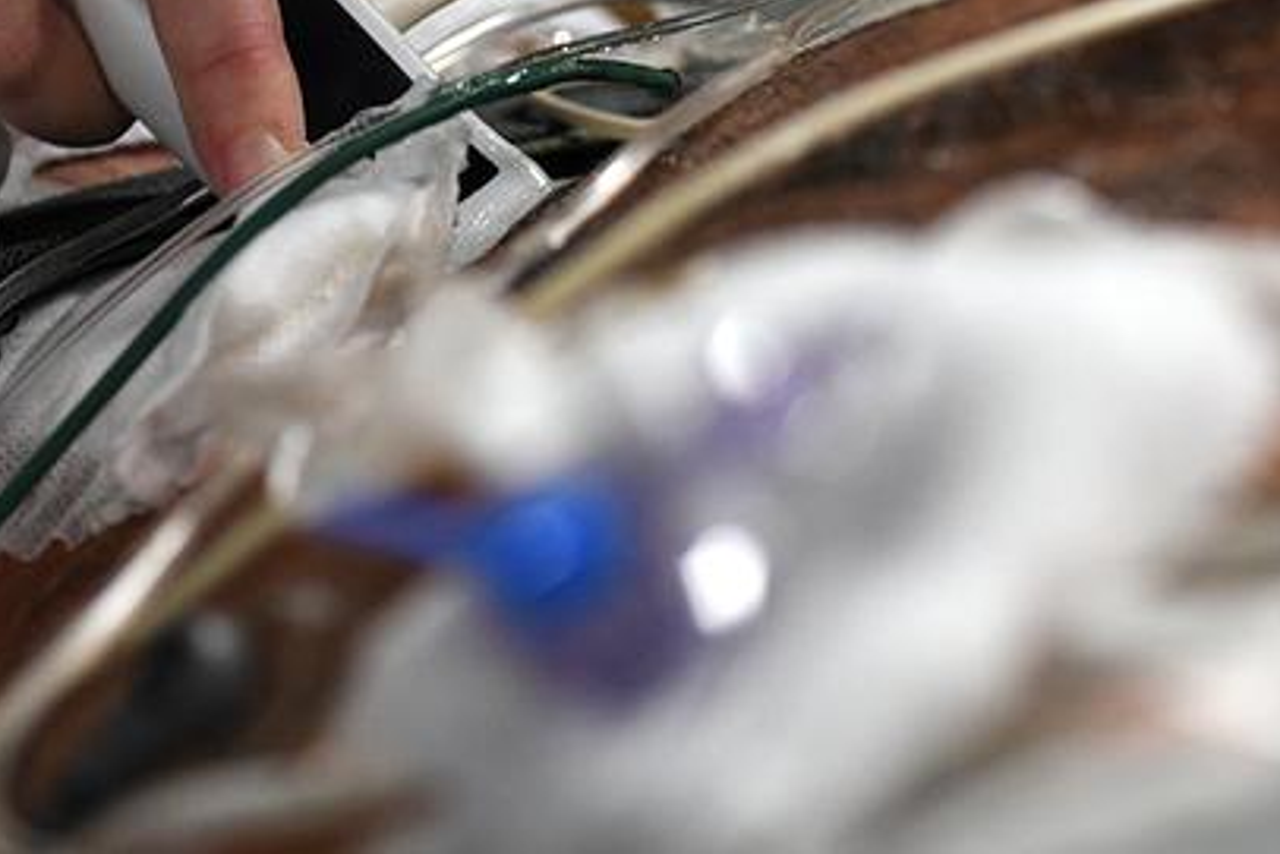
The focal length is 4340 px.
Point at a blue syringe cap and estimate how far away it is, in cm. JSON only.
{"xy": [556, 553], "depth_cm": 70.3}
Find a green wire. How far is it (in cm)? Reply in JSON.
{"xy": [184, 300], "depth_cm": 89.9}
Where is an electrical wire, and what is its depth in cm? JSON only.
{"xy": [1045, 29], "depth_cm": 83.7}
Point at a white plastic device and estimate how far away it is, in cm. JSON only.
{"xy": [313, 39], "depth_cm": 103.9}
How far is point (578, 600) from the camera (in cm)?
70.4
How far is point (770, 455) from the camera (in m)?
0.71
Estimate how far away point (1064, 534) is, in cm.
68.3
